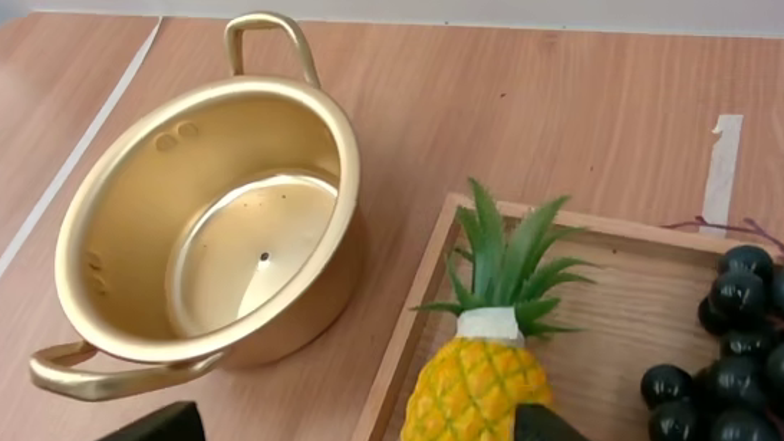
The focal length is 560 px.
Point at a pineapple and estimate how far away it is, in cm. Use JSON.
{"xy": [468, 415], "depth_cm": 19.9}
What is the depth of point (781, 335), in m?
0.206
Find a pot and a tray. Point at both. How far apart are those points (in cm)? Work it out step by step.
Pot: pixel (124, 233), depth ≈ 31.3 cm
Tray: pixel (619, 342), depth ≈ 25.3 cm
Offset across the image ≈ 26.4 cm
Depth offset = 31.3 - 25.3 = 6.0 cm
Distance = sqrt(offset across the image^2 + depth offset^2) = sqrt(26.4^2 + 6.0^2) = 27.1 cm
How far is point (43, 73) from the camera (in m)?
0.494
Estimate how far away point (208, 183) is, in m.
0.346
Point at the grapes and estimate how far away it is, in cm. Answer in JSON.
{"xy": [763, 385], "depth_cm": 19.1}
